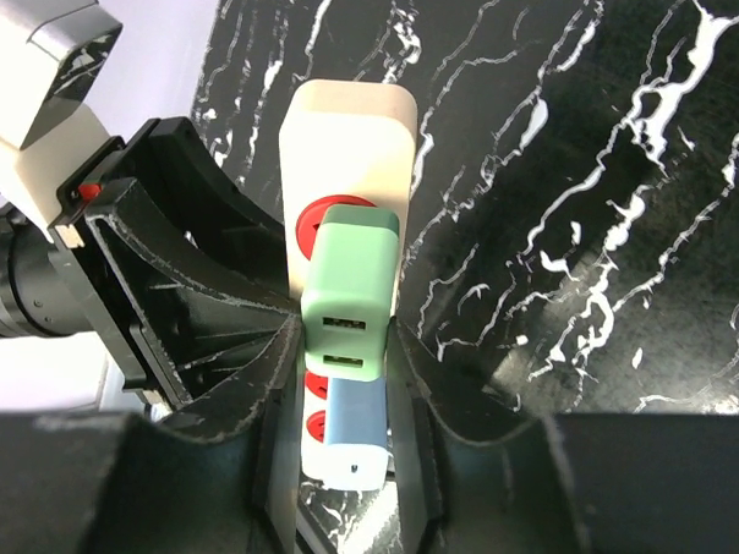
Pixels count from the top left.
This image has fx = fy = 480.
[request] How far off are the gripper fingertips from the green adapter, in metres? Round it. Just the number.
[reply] 0.02
